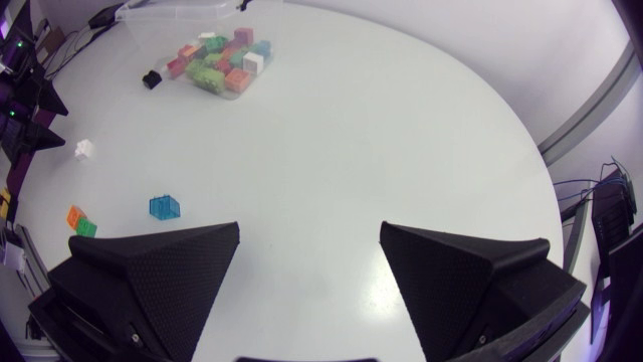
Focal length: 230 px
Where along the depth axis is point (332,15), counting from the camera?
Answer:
20.4 inches.
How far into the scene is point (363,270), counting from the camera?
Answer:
9.9 inches.
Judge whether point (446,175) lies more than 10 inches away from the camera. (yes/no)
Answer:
Yes.
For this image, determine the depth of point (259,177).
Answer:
11.6 inches.
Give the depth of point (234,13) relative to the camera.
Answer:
7.8 inches.
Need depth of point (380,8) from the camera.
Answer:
19.5 inches.
